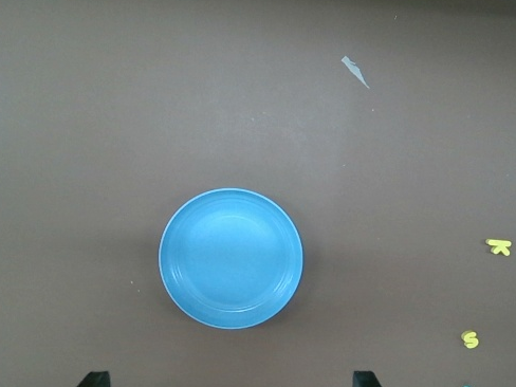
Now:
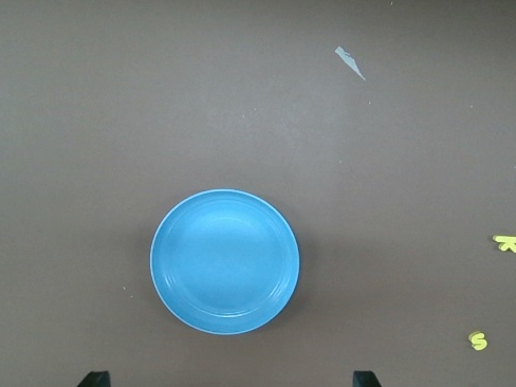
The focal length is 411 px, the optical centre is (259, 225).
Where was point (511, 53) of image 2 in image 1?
[506, 67]
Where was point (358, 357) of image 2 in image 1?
[356, 355]
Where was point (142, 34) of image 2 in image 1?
[157, 37]
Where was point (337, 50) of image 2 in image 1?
[344, 59]
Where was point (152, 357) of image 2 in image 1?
[157, 350]
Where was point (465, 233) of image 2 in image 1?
[460, 236]
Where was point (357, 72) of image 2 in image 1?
[362, 81]
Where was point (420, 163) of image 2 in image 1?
[419, 168]
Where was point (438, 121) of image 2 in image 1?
[436, 129]
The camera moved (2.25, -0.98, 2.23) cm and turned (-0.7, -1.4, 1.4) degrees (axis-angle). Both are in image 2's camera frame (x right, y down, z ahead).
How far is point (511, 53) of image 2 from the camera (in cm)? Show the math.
Match in image 1: (506, 67)
Lens distortion: small
Without the rotation = (506, 67) rotated by (0.7, 1.4, -1.4) degrees = (517, 53)
Disparity in x = 517 - 511 = 6 px, too small to triangulate
Depth ~ 52.5 cm
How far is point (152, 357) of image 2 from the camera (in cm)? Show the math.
Match in image 1: (157, 350)
Lens distortion: small
Without the rotation = (157, 350) rotated by (0.7, 1.4, -1.4) degrees = (171, 346)
Disparity in x = 171 - 152 = 19 px
Pixels from centre = 171 - 259 = -88 px
Depth = (focal length * move right - pixels from centre * move ahead) / disparity = (411 * 2.25 - (-88) * 2.23) / 19 = (924.75 - (-196.24)) / 19 = 1120.99 / 19 = 59.0 cm
